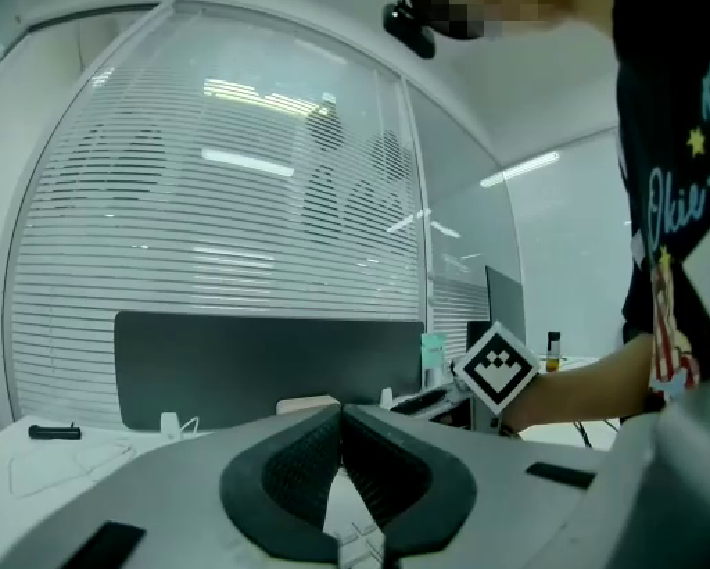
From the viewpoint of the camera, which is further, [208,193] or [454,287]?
[454,287]

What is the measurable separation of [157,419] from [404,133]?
131.7cm

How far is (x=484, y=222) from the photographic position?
117.5cm

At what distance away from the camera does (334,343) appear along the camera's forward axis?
48.2 centimetres

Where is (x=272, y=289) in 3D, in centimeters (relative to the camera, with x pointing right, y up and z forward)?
(-19.9, -1.0, 48.1)

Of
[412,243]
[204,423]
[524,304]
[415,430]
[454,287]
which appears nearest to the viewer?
[415,430]

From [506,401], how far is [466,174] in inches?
53.77

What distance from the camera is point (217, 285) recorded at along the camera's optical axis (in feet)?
1.34

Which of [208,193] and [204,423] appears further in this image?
[208,193]

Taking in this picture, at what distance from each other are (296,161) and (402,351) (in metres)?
0.65

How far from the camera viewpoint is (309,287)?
0.54m

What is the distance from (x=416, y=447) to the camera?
0.06m

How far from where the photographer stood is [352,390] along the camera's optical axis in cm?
49.3

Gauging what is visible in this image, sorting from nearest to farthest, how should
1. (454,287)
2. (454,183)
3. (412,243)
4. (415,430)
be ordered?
1. (415,430)
2. (412,243)
3. (454,287)
4. (454,183)

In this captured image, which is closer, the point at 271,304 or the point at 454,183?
the point at 271,304

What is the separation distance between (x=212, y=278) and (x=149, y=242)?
0.17 meters

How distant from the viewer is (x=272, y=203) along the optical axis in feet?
1.68

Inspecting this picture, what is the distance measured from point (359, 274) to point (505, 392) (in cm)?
50.3

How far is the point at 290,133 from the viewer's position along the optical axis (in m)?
0.57

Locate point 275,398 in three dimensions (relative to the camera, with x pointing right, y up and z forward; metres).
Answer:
(-0.169, -0.245, 0.388)

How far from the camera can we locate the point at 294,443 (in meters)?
0.06

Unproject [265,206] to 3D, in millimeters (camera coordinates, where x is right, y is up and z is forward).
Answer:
(-227, 207, 501)

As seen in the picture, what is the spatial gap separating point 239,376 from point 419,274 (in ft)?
2.20
